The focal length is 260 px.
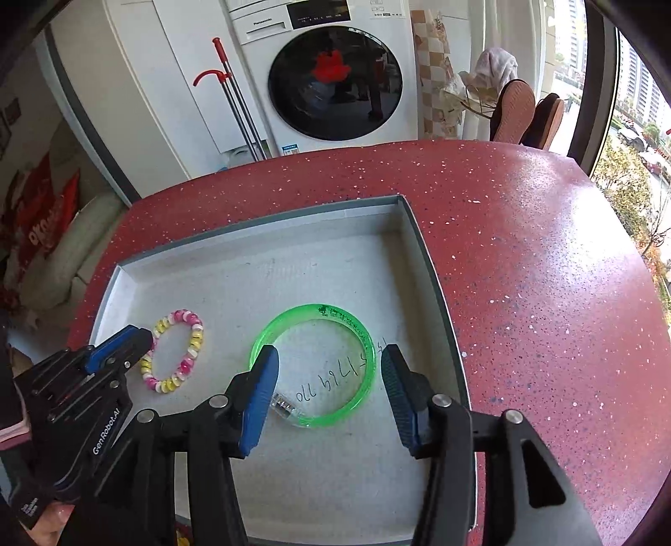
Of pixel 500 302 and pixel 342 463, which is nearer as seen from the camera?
pixel 342 463

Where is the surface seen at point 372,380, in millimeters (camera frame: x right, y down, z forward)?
(25, 53, 138)

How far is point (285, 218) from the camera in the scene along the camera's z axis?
0.189m

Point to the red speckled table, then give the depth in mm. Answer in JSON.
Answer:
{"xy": [524, 252], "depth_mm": 168}

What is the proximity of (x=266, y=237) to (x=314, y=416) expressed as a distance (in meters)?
0.137

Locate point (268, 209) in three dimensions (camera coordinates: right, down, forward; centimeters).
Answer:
(-6.1, -7.8, 25.0)

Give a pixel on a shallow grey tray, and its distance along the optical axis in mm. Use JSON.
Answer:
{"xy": [260, 235], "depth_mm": 198}

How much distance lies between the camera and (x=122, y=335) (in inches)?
5.86

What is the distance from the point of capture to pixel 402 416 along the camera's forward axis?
0.079 m

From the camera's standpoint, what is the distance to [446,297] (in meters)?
0.165

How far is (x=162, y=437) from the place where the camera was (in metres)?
0.061

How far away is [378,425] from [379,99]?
1033 millimetres

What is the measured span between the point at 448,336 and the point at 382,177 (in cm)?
18.8

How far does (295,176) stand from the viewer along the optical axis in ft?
0.905

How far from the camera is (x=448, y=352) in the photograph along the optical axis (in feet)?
0.382

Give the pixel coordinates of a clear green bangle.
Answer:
[323, 311]

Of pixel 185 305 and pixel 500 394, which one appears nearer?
pixel 500 394

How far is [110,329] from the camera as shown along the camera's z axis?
0.620 feet

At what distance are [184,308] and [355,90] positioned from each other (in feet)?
3.126

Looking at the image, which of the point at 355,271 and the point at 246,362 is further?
the point at 355,271
